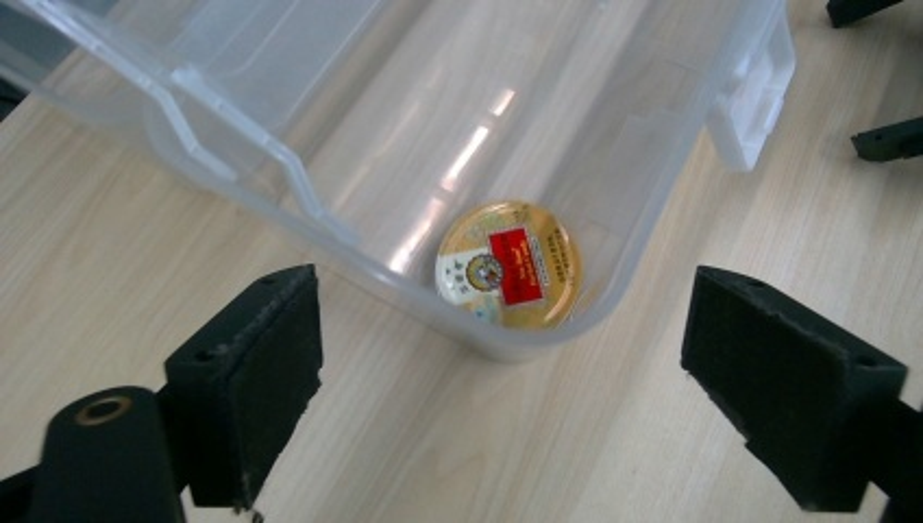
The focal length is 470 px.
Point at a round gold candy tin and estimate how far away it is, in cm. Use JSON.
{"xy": [508, 260], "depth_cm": 24.3}
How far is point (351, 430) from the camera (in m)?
0.23
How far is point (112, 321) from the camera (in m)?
0.26
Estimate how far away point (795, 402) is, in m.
0.07
